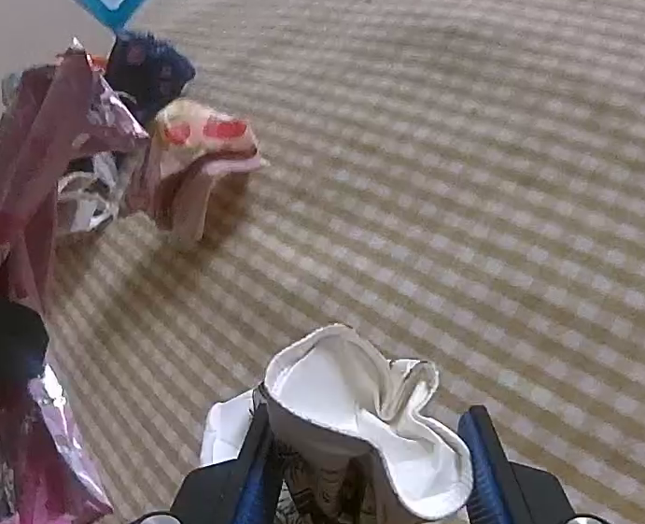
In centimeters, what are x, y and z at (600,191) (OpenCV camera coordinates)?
(9.5, -2.5, 18.1)

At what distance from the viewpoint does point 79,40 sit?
647 mm

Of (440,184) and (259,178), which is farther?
(259,178)

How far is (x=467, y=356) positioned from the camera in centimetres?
18.0

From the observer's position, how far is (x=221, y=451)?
0.104m

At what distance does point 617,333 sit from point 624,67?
11.3 cm

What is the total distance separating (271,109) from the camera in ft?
0.988

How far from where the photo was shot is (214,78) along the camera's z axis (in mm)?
352

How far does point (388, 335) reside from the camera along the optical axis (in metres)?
0.199

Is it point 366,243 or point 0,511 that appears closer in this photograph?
point 0,511

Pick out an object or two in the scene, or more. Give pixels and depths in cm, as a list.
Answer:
- crumpled white paper cup (358, 446): 9.6 cm

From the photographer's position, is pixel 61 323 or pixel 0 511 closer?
pixel 0 511

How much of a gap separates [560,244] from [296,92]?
17.1cm

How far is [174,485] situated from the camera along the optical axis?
0.716ft

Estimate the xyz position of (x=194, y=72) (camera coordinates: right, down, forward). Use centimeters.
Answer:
(-8.6, -12.6, 36.3)

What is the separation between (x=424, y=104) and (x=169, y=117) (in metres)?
0.117

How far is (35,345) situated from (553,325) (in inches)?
5.92

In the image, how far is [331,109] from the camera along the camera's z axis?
0.902 feet
